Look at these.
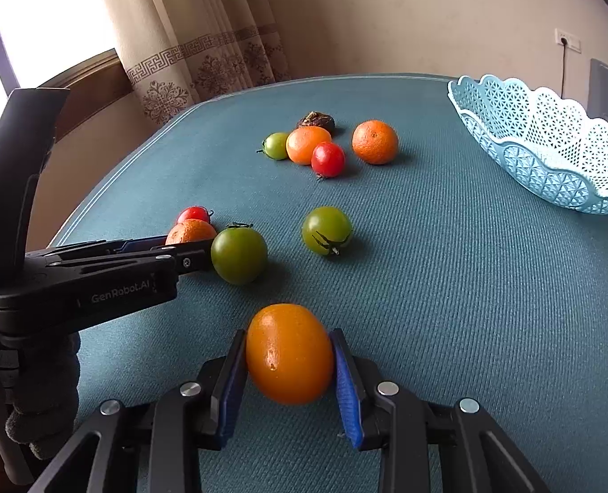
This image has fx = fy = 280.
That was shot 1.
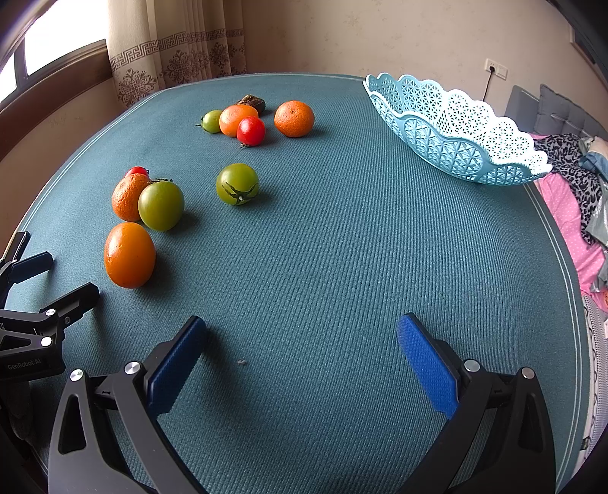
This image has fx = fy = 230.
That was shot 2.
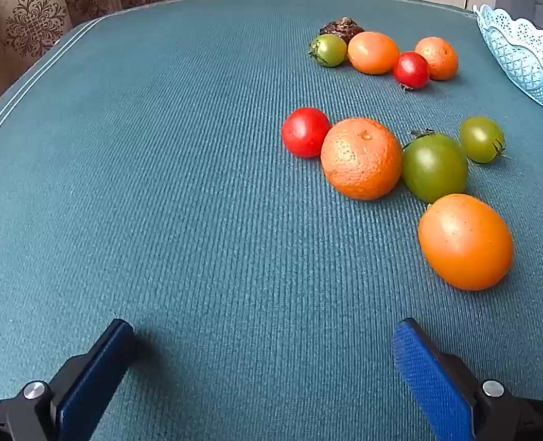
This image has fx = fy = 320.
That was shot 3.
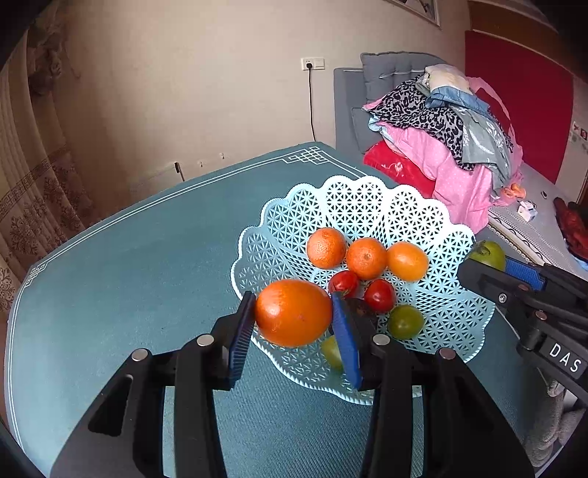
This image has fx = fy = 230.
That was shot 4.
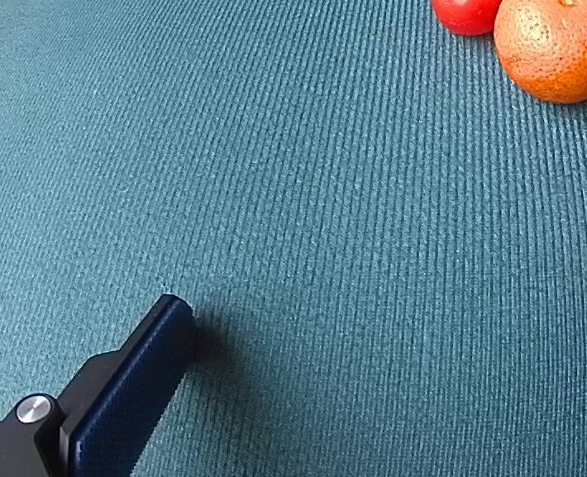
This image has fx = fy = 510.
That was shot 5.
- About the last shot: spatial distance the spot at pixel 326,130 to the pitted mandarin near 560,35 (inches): 2.7
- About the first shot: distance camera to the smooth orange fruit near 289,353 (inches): 3.7
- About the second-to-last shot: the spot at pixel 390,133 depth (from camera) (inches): 46.0
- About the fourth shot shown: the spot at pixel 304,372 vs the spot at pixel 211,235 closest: spot at pixel 304,372
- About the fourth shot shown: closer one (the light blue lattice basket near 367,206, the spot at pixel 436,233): spot at pixel 436,233
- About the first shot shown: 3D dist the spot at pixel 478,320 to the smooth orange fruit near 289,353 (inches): 3.9
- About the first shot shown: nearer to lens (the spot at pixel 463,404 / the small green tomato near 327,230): spot at pixel 463,404
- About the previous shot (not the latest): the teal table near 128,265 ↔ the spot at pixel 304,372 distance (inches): 10.4
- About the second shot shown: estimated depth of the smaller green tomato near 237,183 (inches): 5.5
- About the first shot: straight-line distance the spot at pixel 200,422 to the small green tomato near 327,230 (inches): 4.6
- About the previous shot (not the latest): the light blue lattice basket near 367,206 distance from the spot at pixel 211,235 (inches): 7.6
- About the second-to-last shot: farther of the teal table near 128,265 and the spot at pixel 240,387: teal table near 128,265
